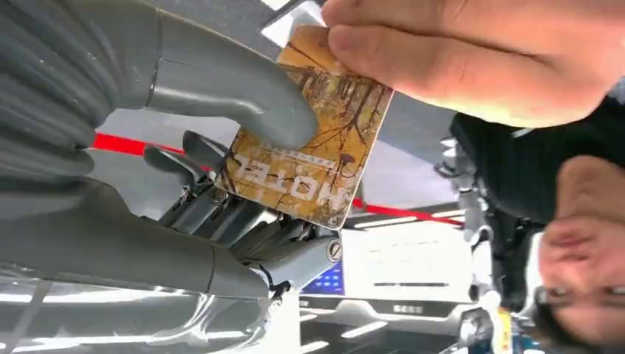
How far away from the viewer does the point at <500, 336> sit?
1.40 m

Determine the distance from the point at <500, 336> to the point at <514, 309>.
0.15 m

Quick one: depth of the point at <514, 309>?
1.36 m

